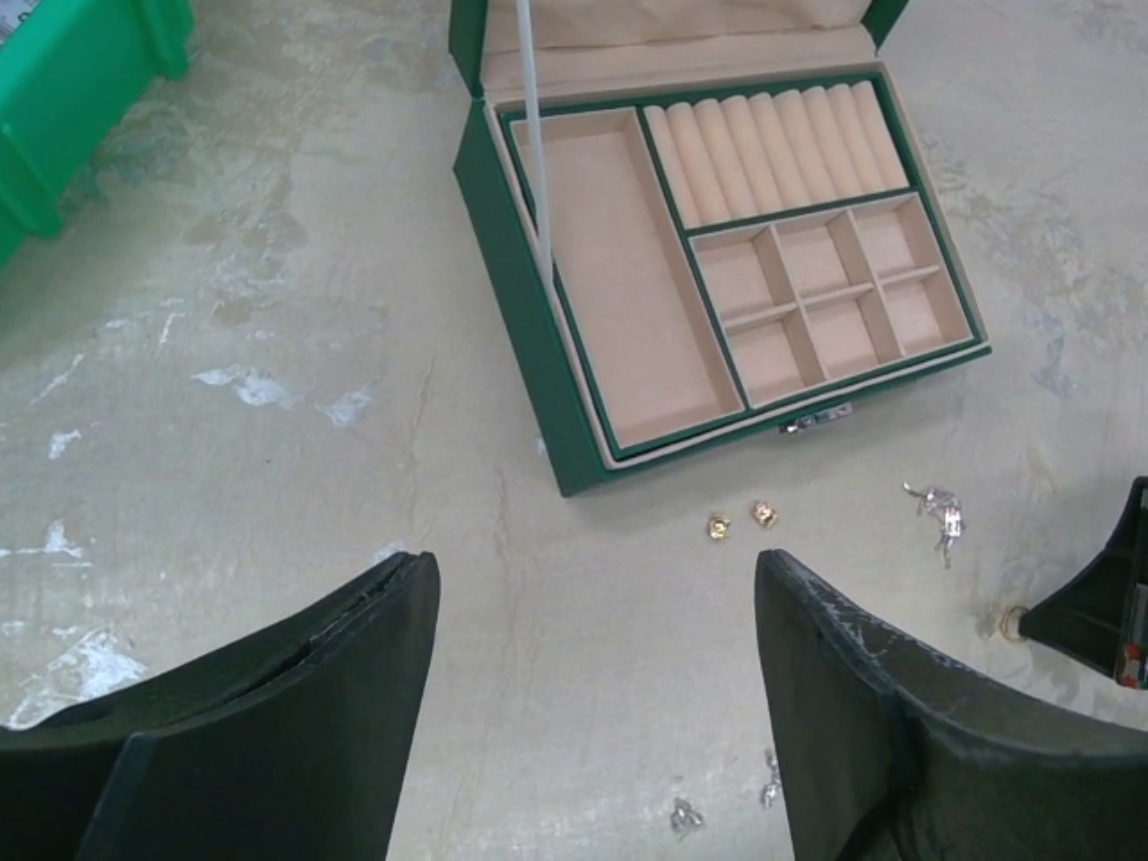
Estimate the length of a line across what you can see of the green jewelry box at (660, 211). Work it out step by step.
Actual size ≈ 23.4 cm
Edge pixels: (482, 255), (915, 149)
Apparent size = √((915 - 482)² + (255 - 149)²) = 446 px
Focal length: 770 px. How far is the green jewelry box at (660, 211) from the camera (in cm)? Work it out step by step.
Distance = focal length · actual size / apparent size = 770 · 23.4 / 446 = 40.4 cm
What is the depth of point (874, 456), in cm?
43.3
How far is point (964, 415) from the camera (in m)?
0.462
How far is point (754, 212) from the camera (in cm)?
36.5
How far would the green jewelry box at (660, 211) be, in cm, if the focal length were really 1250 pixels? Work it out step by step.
Distance = focal length · actual size / apparent size = 1250 · 23.4 / 446 = 65.6 cm
